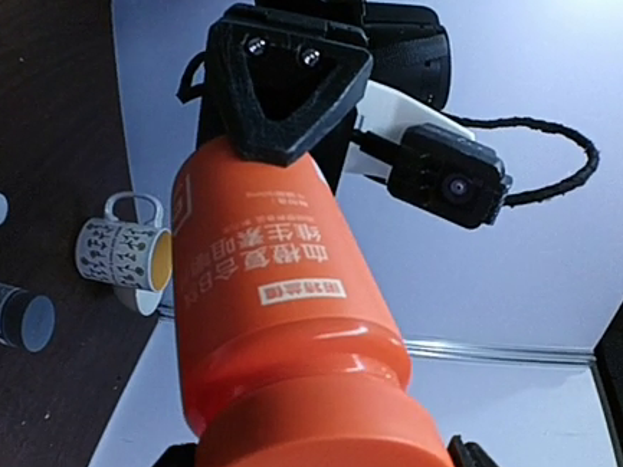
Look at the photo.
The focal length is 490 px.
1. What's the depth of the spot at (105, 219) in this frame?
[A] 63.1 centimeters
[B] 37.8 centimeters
[A]
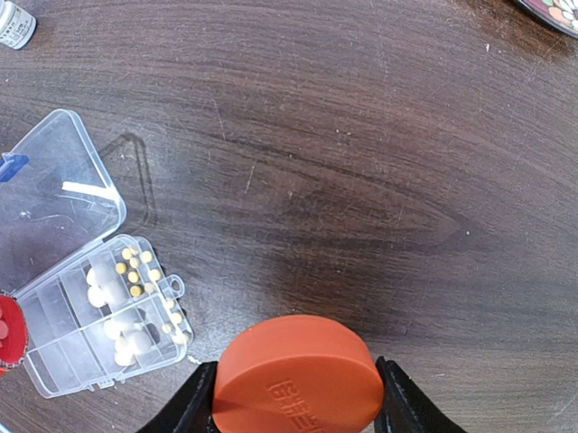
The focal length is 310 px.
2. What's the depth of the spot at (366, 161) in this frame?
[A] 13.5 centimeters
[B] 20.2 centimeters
[A]
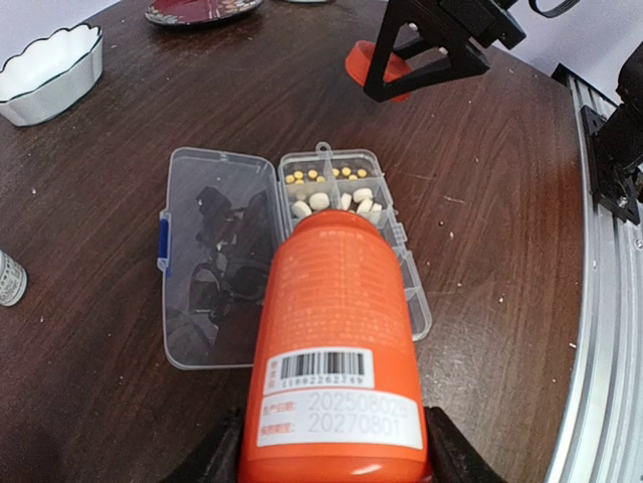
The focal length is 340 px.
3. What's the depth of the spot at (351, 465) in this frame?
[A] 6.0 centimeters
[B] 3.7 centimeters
[A]
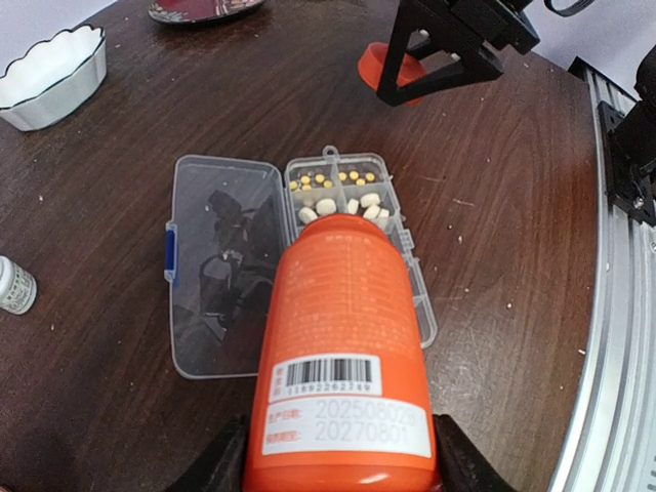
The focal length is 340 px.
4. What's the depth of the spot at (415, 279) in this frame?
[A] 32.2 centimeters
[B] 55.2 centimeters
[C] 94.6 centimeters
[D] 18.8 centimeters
[D]
